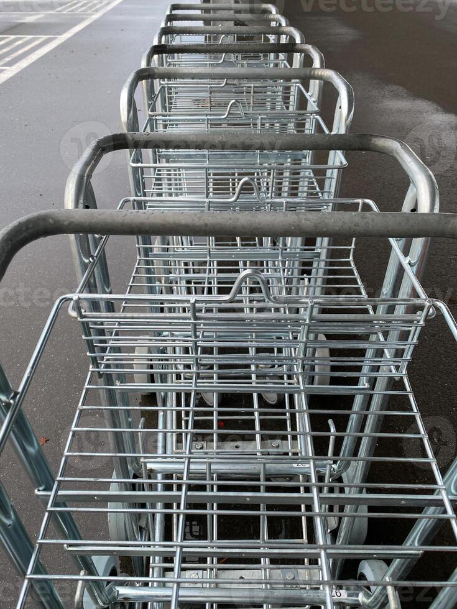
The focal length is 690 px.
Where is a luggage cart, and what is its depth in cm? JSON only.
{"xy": [239, 253], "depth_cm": 130.9}
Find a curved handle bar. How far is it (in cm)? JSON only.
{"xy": [254, 142], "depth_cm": 103.5}
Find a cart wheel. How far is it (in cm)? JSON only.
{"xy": [358, 522], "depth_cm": 121.9}
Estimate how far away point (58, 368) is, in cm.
169.1
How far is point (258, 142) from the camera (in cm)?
103.2
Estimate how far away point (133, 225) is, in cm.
82.1
